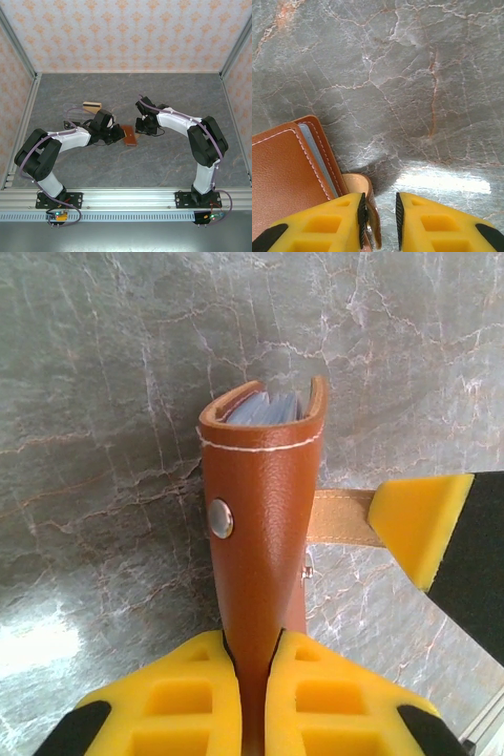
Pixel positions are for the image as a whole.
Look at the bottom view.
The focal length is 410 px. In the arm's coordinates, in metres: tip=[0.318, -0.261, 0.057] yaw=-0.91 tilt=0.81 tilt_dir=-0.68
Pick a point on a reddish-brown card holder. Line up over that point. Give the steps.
Reddish-brown card holder: pixel (263, 505)
Where the gripper would land: (147, 592)
Gap right in the picture ≈ -0.012 m (as if seen from straight overhead; perspective puts the point's pixel right of the landing spot)
Gap up in the picture ≈ 0.042 m
Picture right, in the arm's axes = (cos(yaw), sin(yaw)) = (cos(-0.91), sin(-0.91)) = (0.614, -0.790)
Picture up, in the arm's axes = (-sin(yaw), cos(yaw)) = (0.790, 0.614)
Move = gap right × picture right + gap up × picture up = -0.012 × (0.614, -0.790) + 0.042 × (0.790, 0.614) = (0.026, 0.035) m
Target = tip + move = (0.318, -0.261) + (0.026, 0.035) = (0.344, -0.226) m
Length of the move = √(0.026² + 0.035²) = 0.044 m
Lined up before the move (within 0.02 m)? 0.044 ≥ 0.02, so no
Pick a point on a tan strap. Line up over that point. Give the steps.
Tan strap: pixel (342, 518)
Where the gripper would land: (147, 592)
Gap right in the picture ≈ 0.066 m
Gap up in the picture ≈ 0.013 m
Picture right, in the arm's axes = (cos(yaw), sin(yaw)) = (cos(-0.91), sin(-0.91)) = (0.614, -0.790)
Picture up, in the arm's axes = (-sin(yaw), cos(yaw)) = (0.790, 0.614)
Move = gap right × picture right + gap up × picture up = 0.066 × (0.614, -0.790) + 0.013 × (0.790, 0.614) = (0.051, -0.044) m
Target = tip + move = (0.318, -0.261) + (0.051, -0.044) = (0.369, -0.305) m
Length of the move = √(0.051² + (-0.044)²) = 0.067 m
Lined up before the move (within 0.02 m)? 0.067 ≥ 0.02, so no
